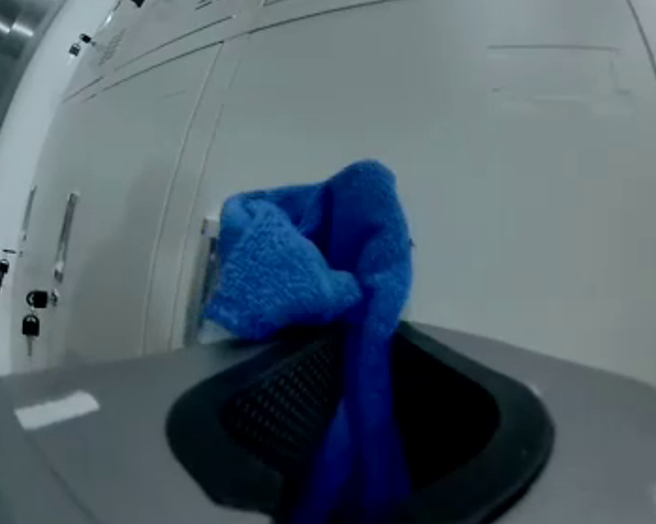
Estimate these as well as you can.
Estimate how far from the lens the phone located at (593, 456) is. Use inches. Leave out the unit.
No phone in this image.
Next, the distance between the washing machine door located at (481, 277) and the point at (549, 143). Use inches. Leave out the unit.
Not visible.
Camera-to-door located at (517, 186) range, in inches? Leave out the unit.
3.8
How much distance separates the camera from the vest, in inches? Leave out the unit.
Not in frame.
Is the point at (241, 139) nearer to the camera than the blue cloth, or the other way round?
blue cloth
